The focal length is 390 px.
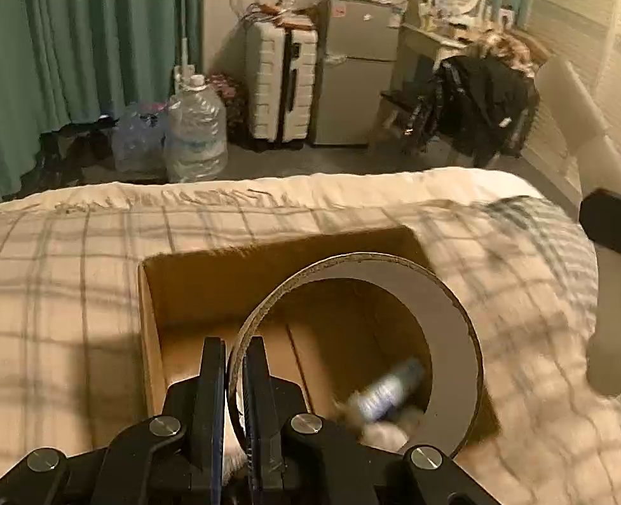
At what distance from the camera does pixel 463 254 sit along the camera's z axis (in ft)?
1.400

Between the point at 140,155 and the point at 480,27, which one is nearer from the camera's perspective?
the point at 140,155

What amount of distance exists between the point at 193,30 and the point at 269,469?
2.191m

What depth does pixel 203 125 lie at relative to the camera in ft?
4.919

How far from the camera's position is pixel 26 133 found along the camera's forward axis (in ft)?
4.773

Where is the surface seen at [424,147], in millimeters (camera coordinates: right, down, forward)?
(474, -414, 1498)

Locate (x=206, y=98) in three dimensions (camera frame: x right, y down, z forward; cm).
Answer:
(-40.8, -64.1, 148.9)

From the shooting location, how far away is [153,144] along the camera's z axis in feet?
5.399

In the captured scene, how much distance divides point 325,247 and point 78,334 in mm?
210

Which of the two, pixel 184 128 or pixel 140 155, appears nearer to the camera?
pixel 184 128

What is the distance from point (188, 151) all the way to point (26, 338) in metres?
1.440

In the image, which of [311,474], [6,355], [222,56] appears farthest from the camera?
[222,56]

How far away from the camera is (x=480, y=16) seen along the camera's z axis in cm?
204.4

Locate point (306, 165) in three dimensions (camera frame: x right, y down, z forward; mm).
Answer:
(-12, -426, 1904)

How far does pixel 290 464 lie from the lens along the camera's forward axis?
74mm

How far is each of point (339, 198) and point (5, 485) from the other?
2.068 ft

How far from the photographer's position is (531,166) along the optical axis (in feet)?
7.966

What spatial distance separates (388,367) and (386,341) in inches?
0.95

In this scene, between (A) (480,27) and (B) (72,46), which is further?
(A) (480,27)

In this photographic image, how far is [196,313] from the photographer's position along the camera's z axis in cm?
30.9

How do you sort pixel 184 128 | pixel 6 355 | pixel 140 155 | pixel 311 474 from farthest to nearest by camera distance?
pixel 140 155, pixel 184 128, pixel 6 355, pixel 311 474

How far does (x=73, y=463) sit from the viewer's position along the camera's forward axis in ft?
0.201

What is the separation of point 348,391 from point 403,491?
274mm
